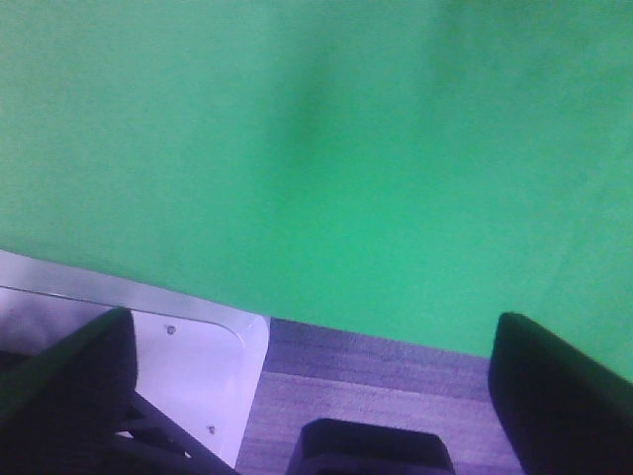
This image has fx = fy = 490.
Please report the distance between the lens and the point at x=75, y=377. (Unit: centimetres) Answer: Around 9.0cm.
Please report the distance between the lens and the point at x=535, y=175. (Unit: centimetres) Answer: Around 25.9cm.
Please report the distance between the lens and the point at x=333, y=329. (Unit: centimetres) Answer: Around 30.0cm.
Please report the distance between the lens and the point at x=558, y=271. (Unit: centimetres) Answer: Around 28.5cm.
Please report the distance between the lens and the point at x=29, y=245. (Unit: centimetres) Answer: Around 26.7cm.
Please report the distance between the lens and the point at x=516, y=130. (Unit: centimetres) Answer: Around 24.8cm.
